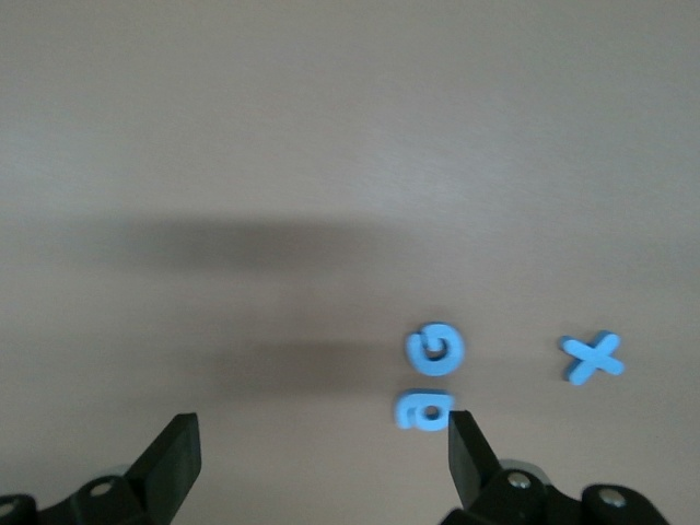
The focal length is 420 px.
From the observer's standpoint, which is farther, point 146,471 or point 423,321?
point 423,321

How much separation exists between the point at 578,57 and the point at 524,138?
0.170ft

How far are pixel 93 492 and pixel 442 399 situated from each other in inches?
7.59

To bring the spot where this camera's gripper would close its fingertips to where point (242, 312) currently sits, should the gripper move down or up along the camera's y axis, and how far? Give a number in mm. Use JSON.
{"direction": "up", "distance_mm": 31}

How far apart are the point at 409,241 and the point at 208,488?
0.662ft

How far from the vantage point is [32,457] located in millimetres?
268

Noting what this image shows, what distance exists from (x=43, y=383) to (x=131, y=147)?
0.158 m

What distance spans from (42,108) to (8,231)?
75 mm

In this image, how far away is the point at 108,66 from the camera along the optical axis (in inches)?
9.37

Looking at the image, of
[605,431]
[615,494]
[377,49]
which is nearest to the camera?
[615,494]

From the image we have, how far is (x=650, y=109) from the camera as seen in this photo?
235 millimetres

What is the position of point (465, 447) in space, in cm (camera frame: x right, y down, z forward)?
(3.3, 5.4, 12.4)

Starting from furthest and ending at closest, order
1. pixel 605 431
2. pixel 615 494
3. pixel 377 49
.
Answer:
pixel 605 431, pixel 377 49, pixel 615 494

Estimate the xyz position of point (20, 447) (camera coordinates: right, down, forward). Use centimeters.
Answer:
(-21.1, 11.7, 26.7)

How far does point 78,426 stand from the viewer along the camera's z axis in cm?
26.5

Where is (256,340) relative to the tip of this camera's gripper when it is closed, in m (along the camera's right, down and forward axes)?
(-0.047, -0.013, 0.093)

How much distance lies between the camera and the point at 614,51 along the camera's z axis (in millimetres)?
232

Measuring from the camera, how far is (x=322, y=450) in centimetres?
26.4

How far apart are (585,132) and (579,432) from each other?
0.180 meters

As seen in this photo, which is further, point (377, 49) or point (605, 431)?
point (605, 431)

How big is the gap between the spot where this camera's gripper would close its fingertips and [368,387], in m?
0.098

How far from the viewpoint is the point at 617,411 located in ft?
0.845

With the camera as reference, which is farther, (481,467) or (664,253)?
(664,253)

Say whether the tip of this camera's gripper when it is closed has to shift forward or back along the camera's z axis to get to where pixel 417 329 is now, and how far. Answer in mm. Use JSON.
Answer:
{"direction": "forward", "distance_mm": 90}

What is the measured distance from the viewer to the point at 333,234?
0.813 feet

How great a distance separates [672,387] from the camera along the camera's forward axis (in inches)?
10.04

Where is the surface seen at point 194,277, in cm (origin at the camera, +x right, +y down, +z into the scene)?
(-9.4, 0.8, 25.2)
